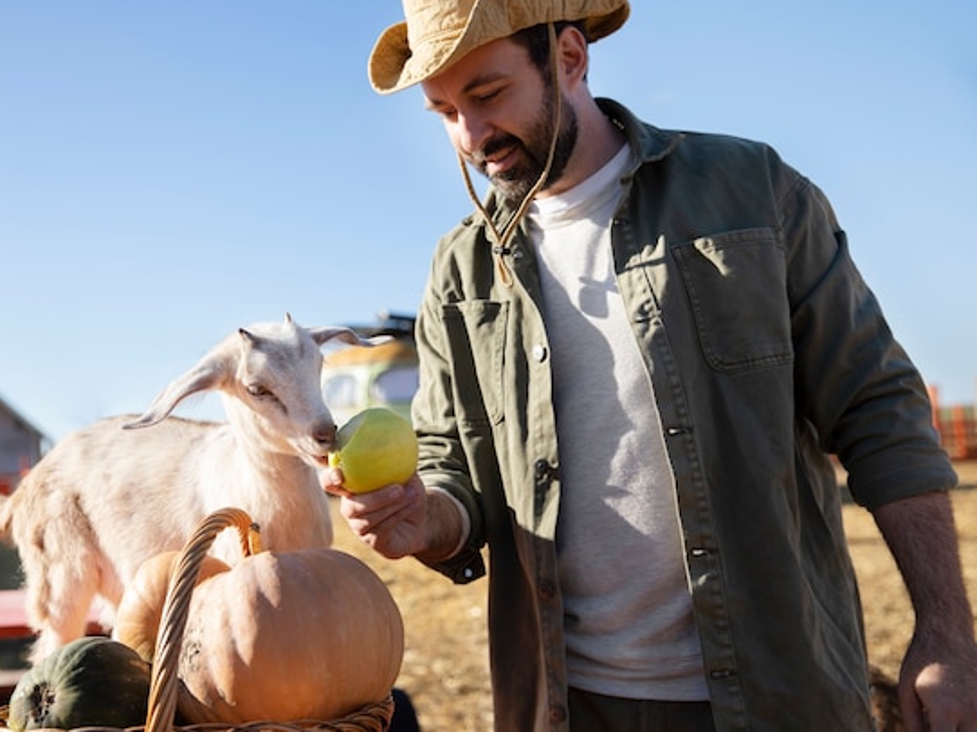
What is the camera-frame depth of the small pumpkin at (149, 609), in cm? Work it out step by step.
Edge pixels: (207, 555), (127, 646)
Physical span across the line of sight ~ 29.2 cm
Span in pixels = sqrt((207 - 127)**2 + (646 - 555)**2) = 121 px
Focal length ~ 1000 px
Depth = focal length * physical span / span in pixels = 1000 * 29.2 / 121 = 241.3 cm
